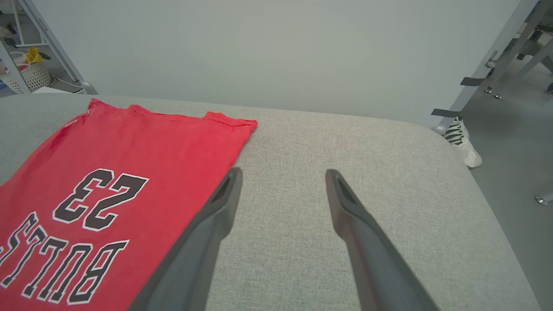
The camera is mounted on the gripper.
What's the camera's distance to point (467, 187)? 12.3 inches
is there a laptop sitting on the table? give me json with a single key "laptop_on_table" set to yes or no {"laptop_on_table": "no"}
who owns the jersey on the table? i can't tell who owns it from the photo.
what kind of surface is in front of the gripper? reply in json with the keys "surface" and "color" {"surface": "tabletop", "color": "light grey"}
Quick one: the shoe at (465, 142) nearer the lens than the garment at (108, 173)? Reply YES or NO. NO
